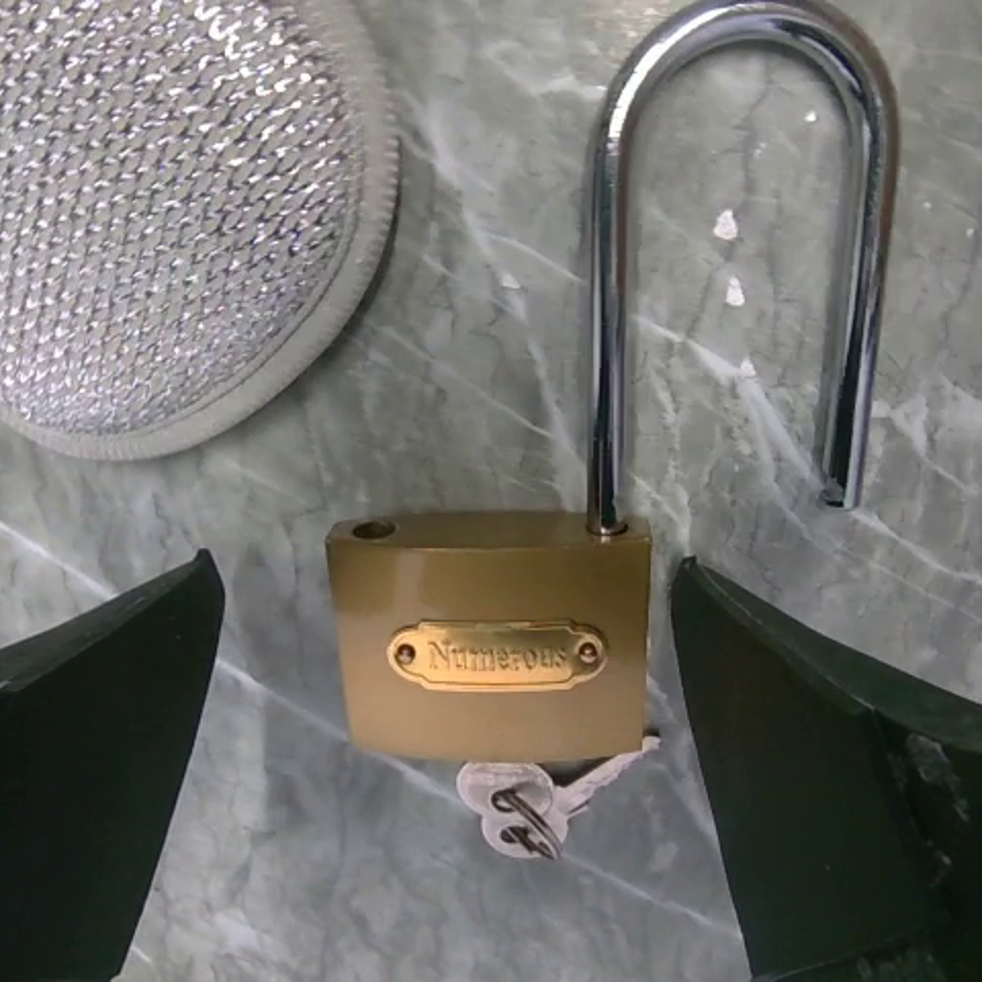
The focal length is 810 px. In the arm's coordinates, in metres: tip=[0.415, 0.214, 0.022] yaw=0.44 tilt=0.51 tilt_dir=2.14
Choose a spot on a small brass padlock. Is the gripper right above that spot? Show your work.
Small brass padlock: at (492, 629)
Going straight down, the gripper lands at: (440, 586)
Error right in the image: about 0.011 m
Error up in the image: about -0.003 m
Image right, in the arm's axes = (cos(yaw), sin(yaw)) = (cos(0.44), sin(0.44)) = (0.905, 0.426)
Image up, in the arm's axes = (-sin(yaw), cos(yaw)) = (-0.426, 0.905)
Move = error right * image right + error up * image up = 0.011 * (0.905, 0.426) + (-0.003) * (-0.426, 0.905) = (0.011, 0.002) m
New position = tip + move = (0.415, 0.214) + (0.011, 0.002) = (0.426, 0.216) m
Length of the move = sqrt(0.011^2 + 0.002^2) = 0.011 m
Lined up (within 0.02 m)? 0.011 < 0.02, so yes
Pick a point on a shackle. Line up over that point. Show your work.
Shackle: at (811, 29)
Going straight down, the gripper lands at: (440, 586)
Error right in the image: about 0.056 m
Error up in the image: about 0.091 m
Image right, in the arm's axes = (cos(yaw), sin(yaw)) = (cos(0.44), sin(0.44)) = (0.905, 0.426)
Image up, in the arm's axes = (-sin(yaw), cos(yaw)) = (-0.426, 0.905)
Move = error right * image right + error up * image up = 0.056 * (0.905, 0.426) + 0.091 * (-0.426, 0.905) = (0.012, 0.106) m
New position = tip + move = (0.415, 0.214) + (0.012, 0.106) = (0.427, 0.320) m
Length of the move = sqrt(0.012^2 + 0.106^2) = 0.107 m
Already lined up (within 0.02 m)? 0.107 >= 0.02, so no
